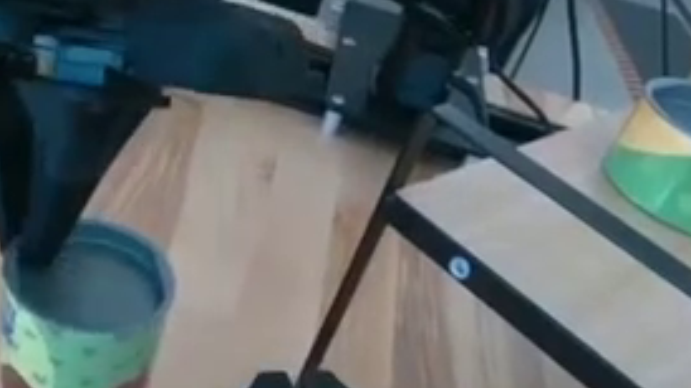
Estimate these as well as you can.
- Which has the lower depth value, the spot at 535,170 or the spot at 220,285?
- the spot at 535,170
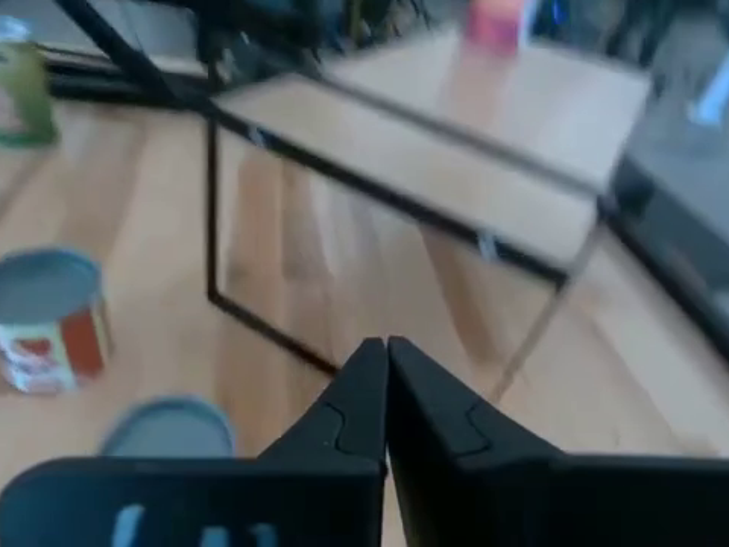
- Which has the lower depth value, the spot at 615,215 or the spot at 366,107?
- the spot at 366,107
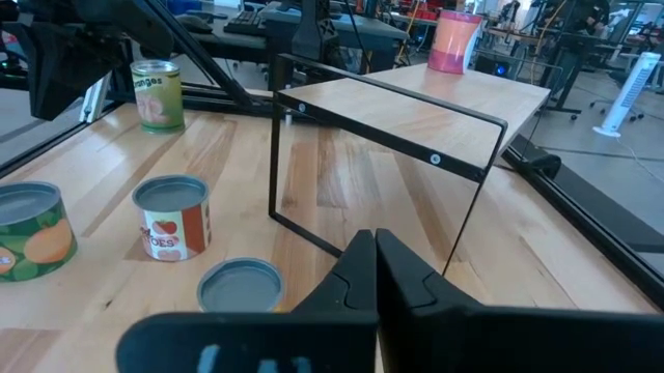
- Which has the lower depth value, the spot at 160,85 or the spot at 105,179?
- the spot at 105,179
